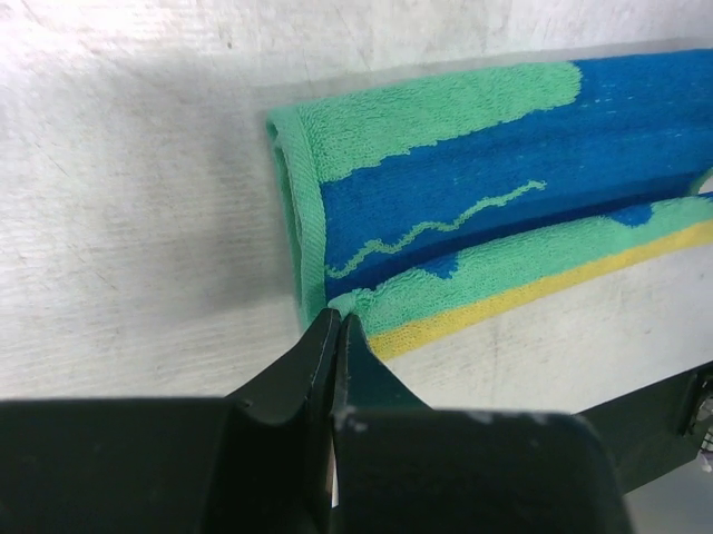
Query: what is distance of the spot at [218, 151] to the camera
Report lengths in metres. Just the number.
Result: 0.158
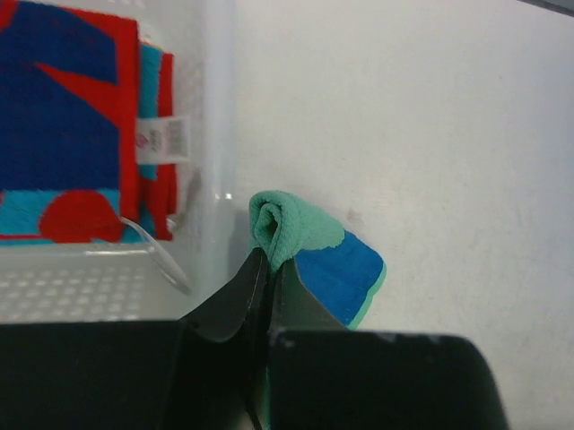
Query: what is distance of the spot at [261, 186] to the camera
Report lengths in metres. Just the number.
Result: 0.317
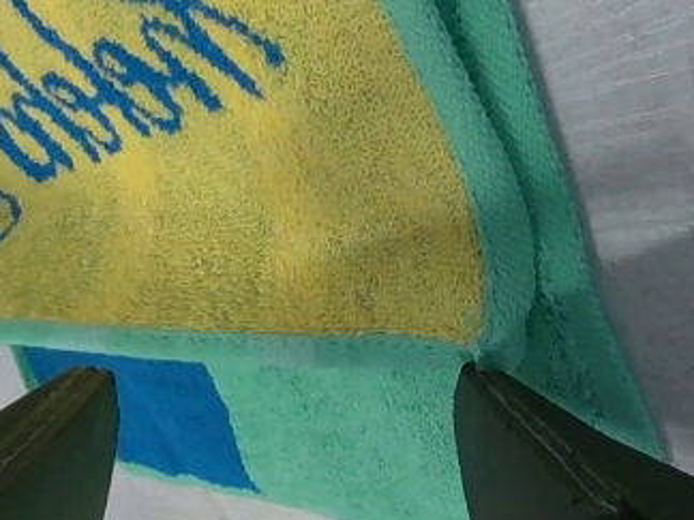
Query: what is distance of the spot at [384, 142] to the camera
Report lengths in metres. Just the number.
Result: 0.148
